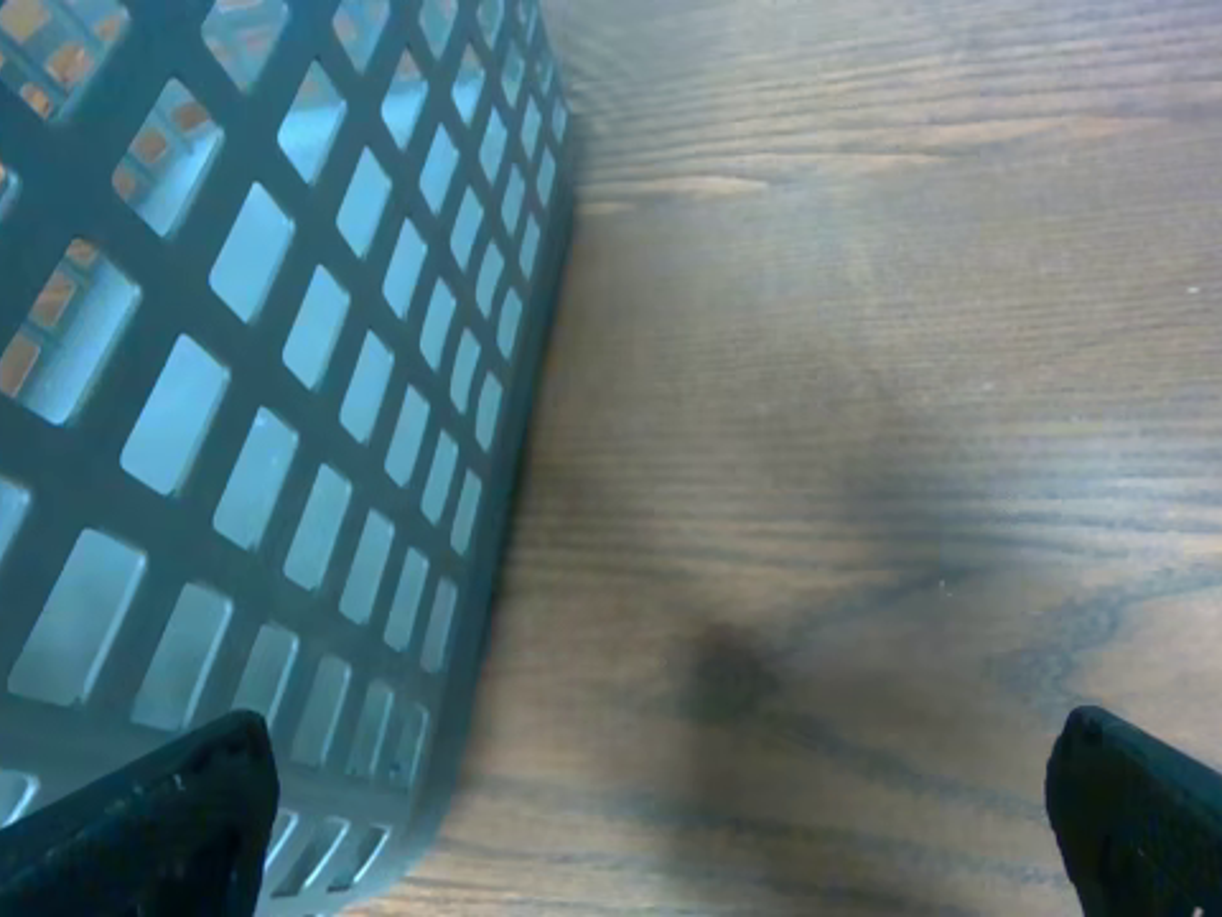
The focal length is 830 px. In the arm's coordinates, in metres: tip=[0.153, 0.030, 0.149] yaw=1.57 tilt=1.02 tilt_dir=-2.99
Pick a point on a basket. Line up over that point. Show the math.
Basket: at (204, 212)
Spot straight below the gripper: (793, 869)
Error right in the picture: about -0.073 m
Error up in the picture: about 0.086 m
Picture right, in the arm's axes = (cos(yaw), sin(yaw)) = (cos(1.57), sin(1.57)) = (0.001, 1.000)
Picture up, in the arm's axes = (-sin(yaw), cos(yaw)) = (-1.000, 0.001)
Move = error right * picture right + error up * picture up = -0.073 * (0.001, 1.000) + 0.086 * (-1.000, 0.001) = (-0.086, -0.073) m
Target = tip + move = (0.153, 0.030) + (-0.086, -0.073) = (0.067, -0.043) m
Distance to move = sqrt((-0.086)^2 + (-0.073)^2) = 0.113 m
Already lined up (within 0.02 m)? 0.113 >= 0.02, so no
